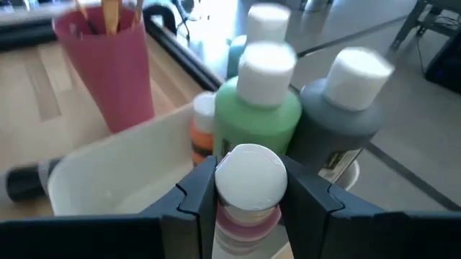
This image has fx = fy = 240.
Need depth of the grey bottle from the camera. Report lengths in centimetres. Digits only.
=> 12.5
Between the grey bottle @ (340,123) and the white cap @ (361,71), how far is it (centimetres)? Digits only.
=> 2.8
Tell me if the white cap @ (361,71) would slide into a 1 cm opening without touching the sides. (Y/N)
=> N.
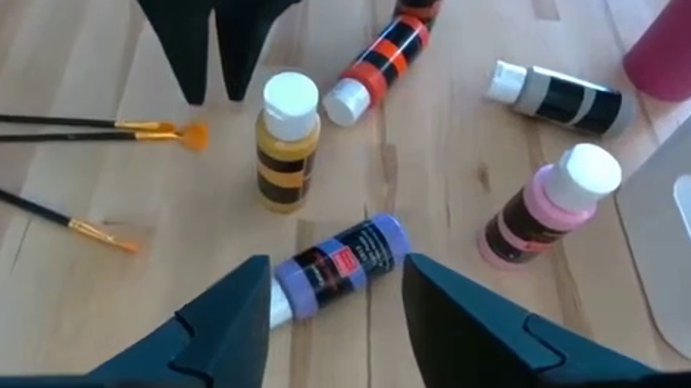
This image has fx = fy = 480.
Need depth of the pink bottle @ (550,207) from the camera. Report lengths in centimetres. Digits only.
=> 23.8
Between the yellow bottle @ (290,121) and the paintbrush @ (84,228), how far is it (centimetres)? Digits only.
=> 15.3
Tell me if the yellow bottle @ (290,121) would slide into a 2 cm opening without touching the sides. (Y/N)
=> N.
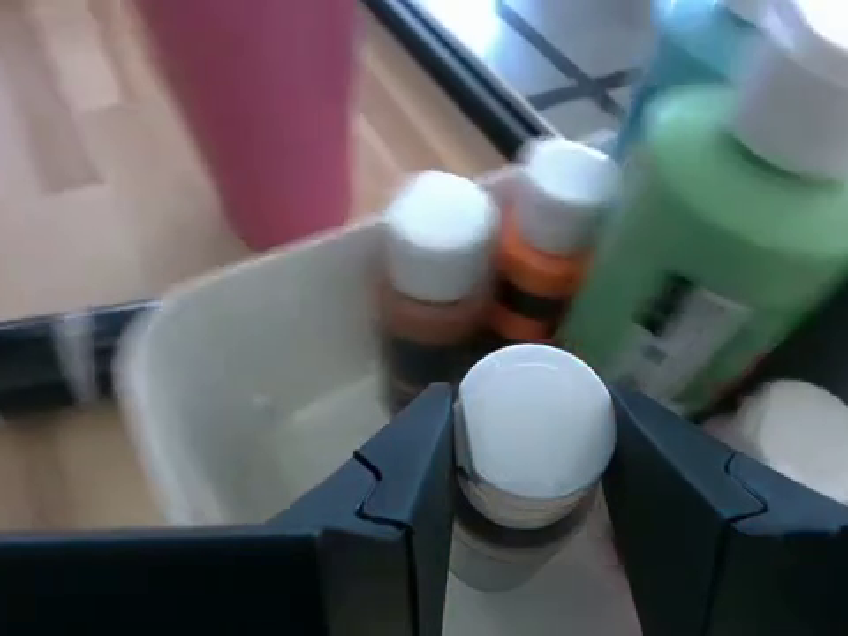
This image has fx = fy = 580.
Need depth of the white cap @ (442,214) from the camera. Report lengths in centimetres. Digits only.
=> 14.3
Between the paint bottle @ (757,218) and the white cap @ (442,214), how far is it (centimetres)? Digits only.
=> 7.2
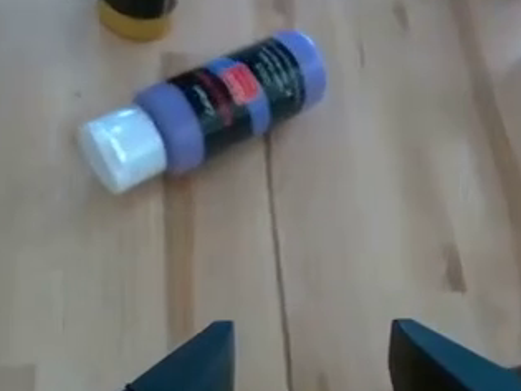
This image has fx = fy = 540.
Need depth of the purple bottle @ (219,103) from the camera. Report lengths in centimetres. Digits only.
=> 19.7
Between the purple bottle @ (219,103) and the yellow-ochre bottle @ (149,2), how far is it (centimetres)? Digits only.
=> 5.8
